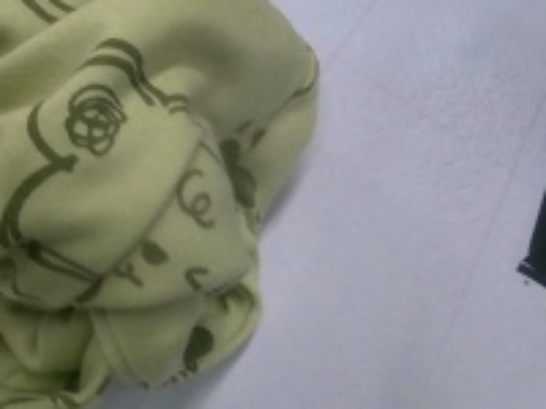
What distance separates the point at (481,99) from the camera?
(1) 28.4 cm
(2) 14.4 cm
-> 1
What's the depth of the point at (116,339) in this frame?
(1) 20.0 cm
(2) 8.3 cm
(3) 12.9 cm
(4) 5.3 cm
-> 3
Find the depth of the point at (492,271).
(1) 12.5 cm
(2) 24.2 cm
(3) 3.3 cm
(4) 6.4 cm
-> 2
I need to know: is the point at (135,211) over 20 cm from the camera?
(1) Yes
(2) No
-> 2
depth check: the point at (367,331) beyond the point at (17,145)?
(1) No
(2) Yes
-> 2
